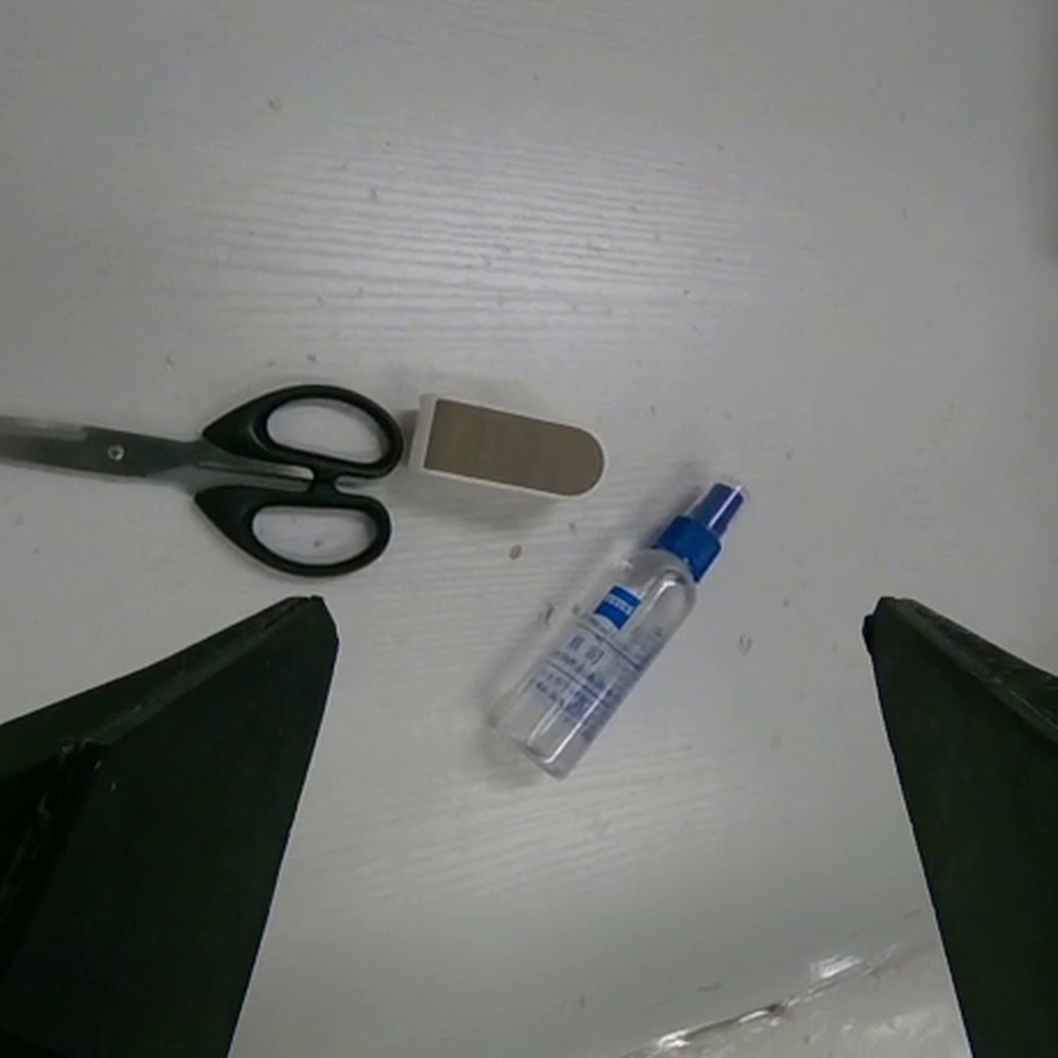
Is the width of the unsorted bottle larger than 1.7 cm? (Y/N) Y.
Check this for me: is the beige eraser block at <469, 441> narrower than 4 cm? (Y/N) Y.
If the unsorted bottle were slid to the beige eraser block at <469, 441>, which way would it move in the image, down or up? up
